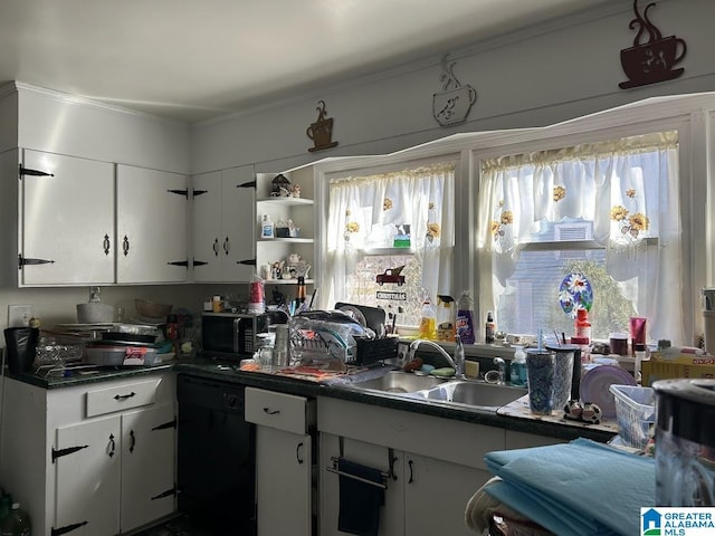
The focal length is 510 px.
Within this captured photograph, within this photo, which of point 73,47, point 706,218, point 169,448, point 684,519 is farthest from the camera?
point 169,448

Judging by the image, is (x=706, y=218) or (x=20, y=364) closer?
(x=706, y=218)

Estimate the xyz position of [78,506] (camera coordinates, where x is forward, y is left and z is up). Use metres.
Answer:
(2.59, 1.42, -1.21)

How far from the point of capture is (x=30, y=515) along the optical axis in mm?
2582

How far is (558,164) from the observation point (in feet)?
7.84

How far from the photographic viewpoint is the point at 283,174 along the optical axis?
3.29 metres

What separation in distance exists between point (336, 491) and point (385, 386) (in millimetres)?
547

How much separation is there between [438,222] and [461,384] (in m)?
0.90

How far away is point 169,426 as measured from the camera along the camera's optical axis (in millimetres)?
2984

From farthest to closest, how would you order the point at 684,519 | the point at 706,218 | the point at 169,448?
the point at 169,448, the point at 706,218, the point at 684,519

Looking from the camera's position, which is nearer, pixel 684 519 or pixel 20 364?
pixel 684 519

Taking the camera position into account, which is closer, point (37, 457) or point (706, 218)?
point (706, 218)

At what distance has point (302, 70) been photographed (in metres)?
2.71

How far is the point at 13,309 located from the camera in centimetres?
299

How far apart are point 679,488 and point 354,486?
1759 millimetres

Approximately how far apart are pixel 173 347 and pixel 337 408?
1607 millimetres

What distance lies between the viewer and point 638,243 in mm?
2180

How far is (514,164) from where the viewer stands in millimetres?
2512

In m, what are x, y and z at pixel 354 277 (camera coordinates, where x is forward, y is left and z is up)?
(3.14, 0.02, -0.06)

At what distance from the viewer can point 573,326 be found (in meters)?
2.36

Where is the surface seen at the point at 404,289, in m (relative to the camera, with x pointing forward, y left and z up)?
(2.94, -0.27, -0.13)

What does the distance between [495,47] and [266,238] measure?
1.68 metres

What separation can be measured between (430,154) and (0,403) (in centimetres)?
281
